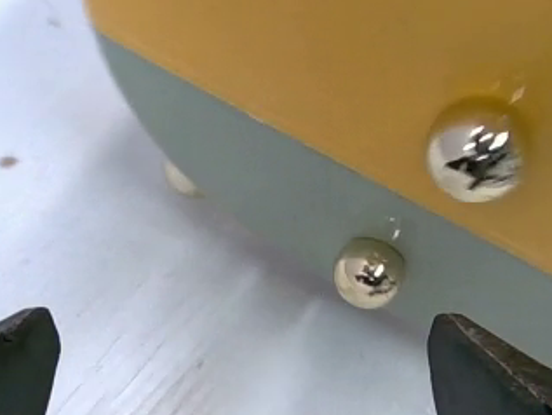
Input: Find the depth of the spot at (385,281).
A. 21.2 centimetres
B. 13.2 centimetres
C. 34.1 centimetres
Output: A. 21.2 centimetres
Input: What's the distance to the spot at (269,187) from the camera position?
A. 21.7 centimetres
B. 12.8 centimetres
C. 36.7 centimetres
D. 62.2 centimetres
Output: A. 21.7 centimetres
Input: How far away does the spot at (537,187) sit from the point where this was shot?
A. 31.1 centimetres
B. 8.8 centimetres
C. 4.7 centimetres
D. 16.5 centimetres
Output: D. 16.5 centimetres
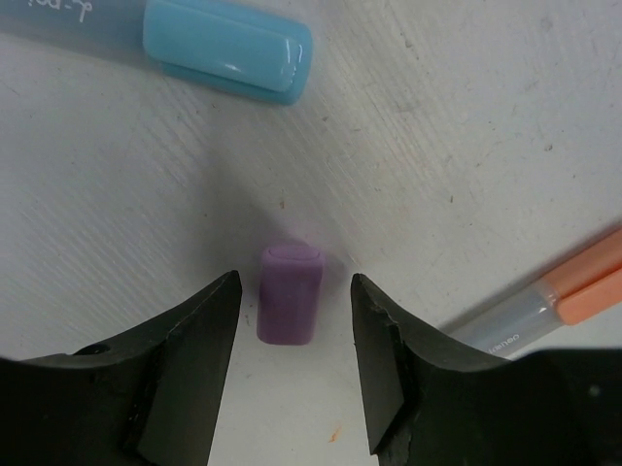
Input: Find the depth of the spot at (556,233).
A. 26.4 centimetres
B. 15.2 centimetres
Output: B. 15.2 centimetres
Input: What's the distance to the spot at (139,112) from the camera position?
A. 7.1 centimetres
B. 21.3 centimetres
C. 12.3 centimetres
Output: C. 12.3 centimetres
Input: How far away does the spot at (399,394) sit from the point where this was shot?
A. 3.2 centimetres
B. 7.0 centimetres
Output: B. 7.0 centimetres
